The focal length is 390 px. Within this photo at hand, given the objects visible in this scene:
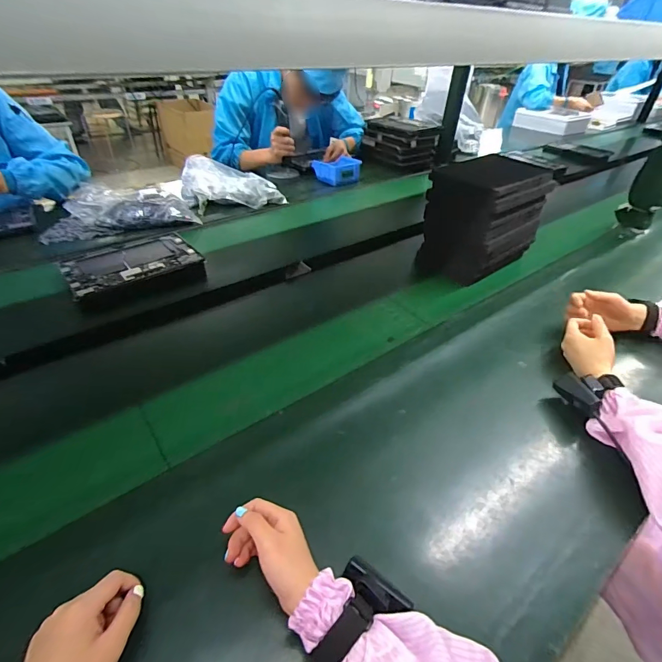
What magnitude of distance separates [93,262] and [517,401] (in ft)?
2.693

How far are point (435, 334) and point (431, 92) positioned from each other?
1.287 metres

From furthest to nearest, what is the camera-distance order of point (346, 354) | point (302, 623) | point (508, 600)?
1. point (346, 354)
2. point (508, 600)
3. point (302, 623)

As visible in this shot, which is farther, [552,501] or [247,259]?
[247,259]

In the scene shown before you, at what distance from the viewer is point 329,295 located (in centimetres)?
91.6

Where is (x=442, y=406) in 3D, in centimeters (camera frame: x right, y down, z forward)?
(16.5, 11.2, 57.6)

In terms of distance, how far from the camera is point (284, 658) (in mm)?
354

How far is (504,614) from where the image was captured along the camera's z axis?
1.294ft

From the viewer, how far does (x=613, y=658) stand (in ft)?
3.050

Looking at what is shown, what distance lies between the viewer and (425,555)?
0.437 meters

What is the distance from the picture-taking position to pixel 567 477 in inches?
20.31

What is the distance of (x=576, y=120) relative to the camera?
1.972 metres

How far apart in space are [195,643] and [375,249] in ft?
2.599

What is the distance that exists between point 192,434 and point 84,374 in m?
0.208

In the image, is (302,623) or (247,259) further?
(247,259)

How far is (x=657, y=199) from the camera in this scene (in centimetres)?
97.8

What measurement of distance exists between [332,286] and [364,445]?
0.476 m

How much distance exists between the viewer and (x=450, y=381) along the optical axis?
0.614 m

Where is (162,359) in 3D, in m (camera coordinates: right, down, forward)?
(-0.288, 0.049, 0.666)

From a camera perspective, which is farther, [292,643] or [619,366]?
[619,366]

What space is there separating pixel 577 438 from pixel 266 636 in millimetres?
479

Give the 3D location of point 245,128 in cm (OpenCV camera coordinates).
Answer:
(-28.1, -66.6, 128.3)

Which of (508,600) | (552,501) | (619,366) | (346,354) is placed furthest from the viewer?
(619,366)
